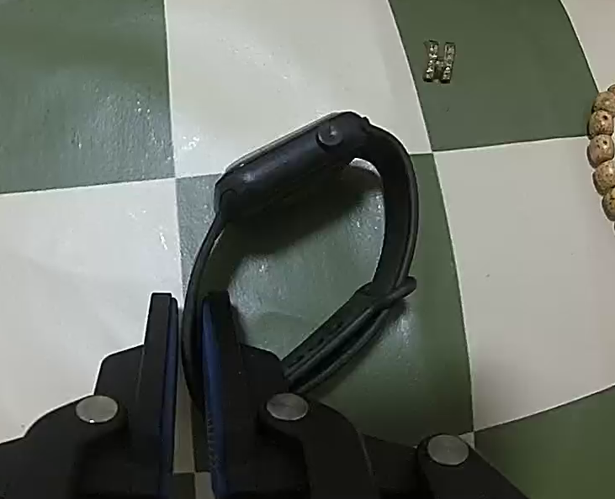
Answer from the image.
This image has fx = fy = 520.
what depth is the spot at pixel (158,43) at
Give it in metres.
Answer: about 0.143 m
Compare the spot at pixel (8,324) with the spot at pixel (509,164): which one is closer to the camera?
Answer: the spot at pixel (8,324)
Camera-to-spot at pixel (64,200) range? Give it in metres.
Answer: about 0.130 m
